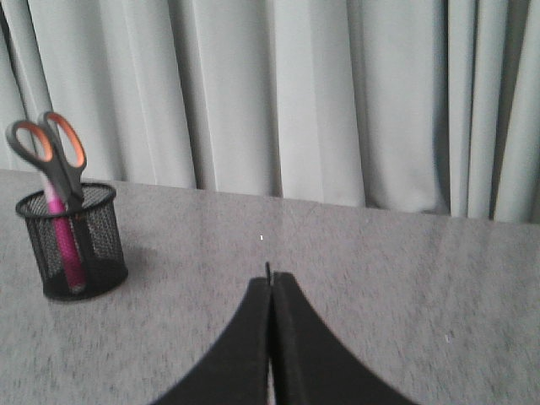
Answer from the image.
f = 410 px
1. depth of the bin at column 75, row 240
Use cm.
Roughly 40.3 cm
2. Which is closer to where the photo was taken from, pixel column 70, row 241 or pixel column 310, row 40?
Pixel column 70, row 241
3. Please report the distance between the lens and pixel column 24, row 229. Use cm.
Roughly 57.3 cm
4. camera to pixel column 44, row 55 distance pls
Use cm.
Roughly 71.0 cm
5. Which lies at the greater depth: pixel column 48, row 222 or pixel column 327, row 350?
Pixel column 48, row 222
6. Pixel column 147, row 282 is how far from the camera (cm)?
Roughly 43.3 cm
